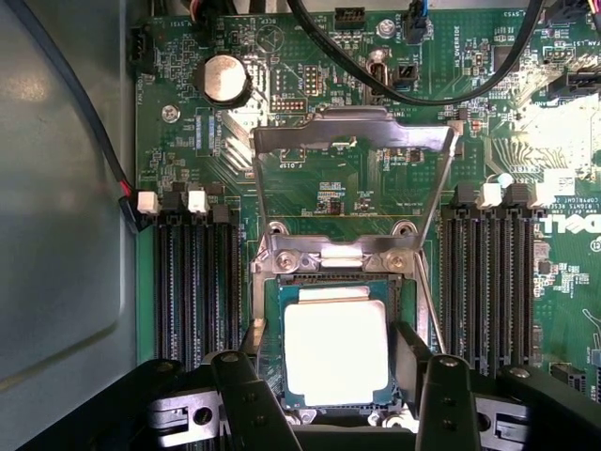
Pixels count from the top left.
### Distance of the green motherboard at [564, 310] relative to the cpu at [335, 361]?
10.5 cm

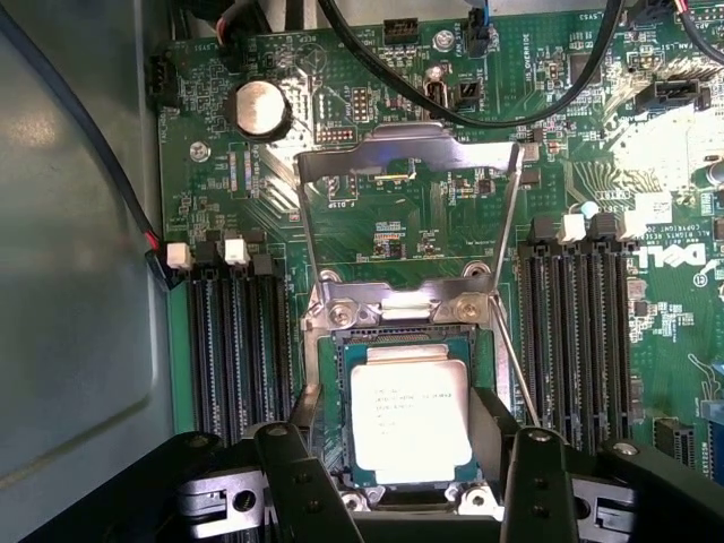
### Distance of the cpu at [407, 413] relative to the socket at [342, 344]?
3.4 cm

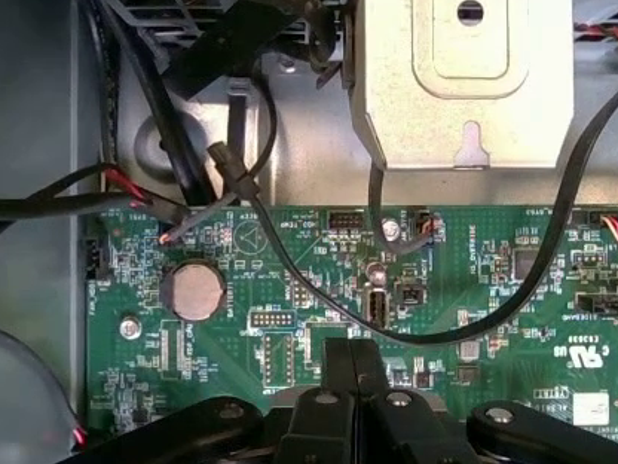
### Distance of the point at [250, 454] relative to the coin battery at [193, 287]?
11.4 cm

